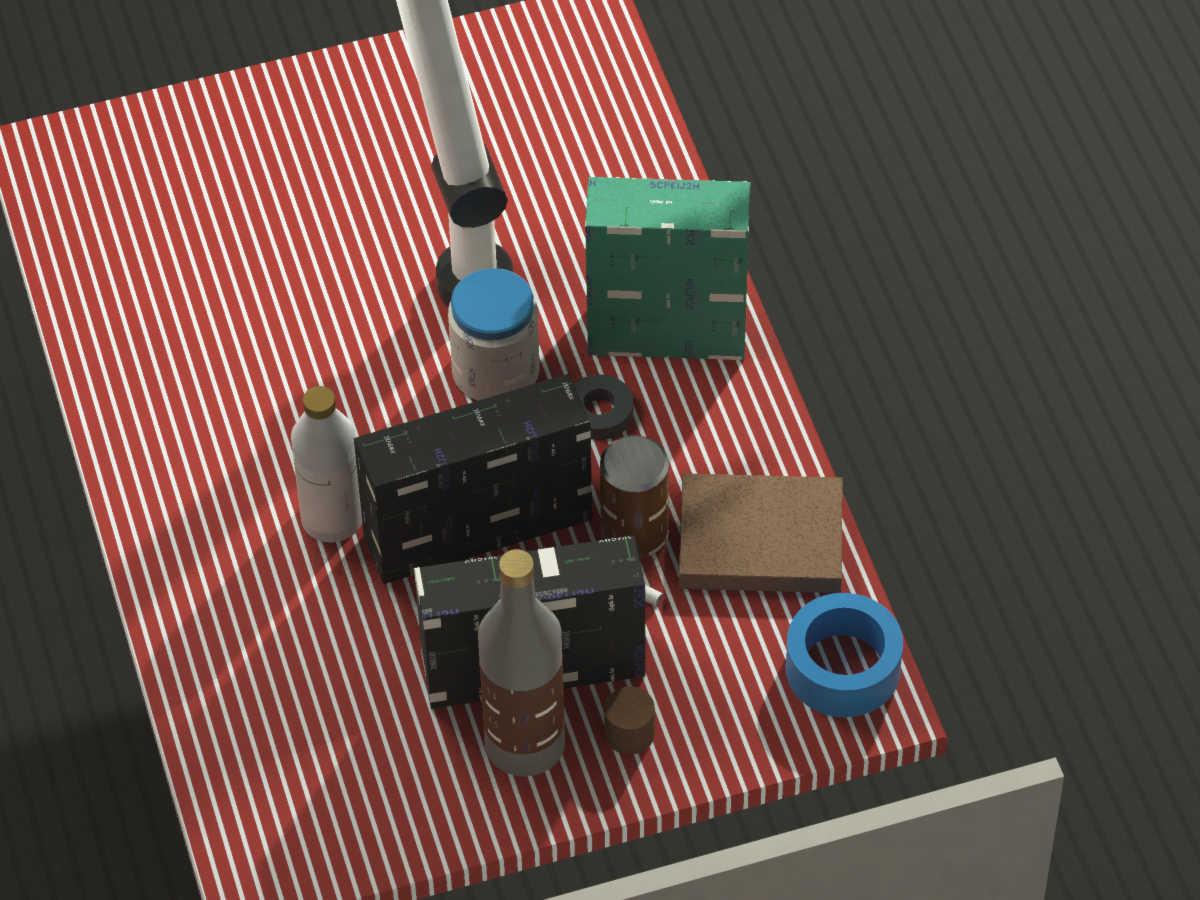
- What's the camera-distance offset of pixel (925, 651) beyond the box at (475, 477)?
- 0.92 m
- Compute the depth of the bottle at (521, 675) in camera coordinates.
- 3.58 m
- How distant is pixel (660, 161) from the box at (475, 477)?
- 0.55 m
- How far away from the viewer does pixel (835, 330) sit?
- 4.97 m
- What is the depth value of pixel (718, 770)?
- 3.73 m
